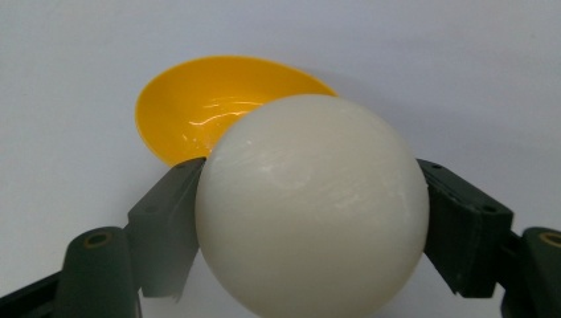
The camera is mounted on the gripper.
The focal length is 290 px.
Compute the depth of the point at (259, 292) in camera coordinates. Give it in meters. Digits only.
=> 0.068
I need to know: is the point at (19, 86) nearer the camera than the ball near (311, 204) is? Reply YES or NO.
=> NO
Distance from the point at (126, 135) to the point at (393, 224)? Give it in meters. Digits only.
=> 0.222
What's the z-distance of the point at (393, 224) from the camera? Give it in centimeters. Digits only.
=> 6.7
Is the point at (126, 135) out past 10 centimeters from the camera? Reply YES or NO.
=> YES
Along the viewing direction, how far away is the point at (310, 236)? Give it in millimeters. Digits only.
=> 65
